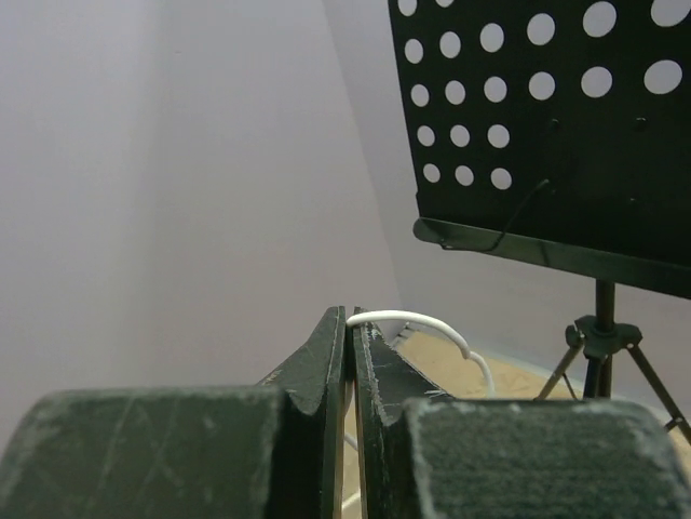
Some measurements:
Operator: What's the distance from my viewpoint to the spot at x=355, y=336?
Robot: 11.6 centimetres
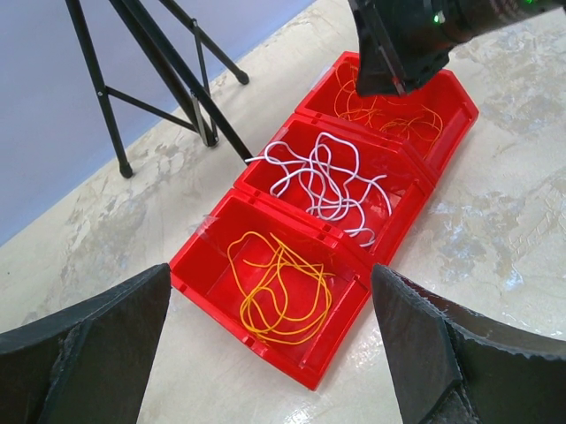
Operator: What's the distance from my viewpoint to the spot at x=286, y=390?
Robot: 33.4 centimetres
